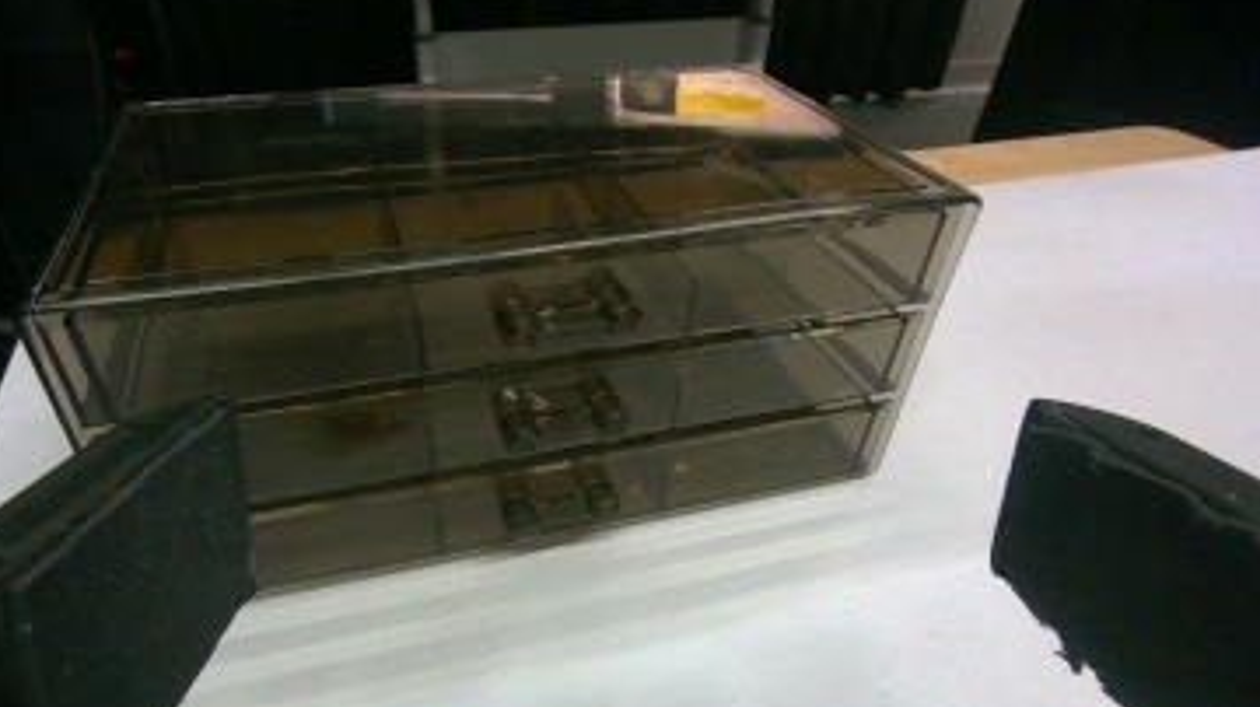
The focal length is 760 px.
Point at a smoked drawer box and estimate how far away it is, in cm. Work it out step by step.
Location: (491, 351)
Opposite edges: (38, 359), (936, 305)
Size in the image = √((936 − 38)² + (359 − 305)²) = 900 px
Physical size ≈ 23.4 cm
Depth = focal length × physical size ÷ size in the image = 760 × 23.4 ÷ 900 = 19.8 cm
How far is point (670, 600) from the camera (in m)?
0.227
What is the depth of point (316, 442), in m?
0.196
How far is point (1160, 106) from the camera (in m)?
1.091
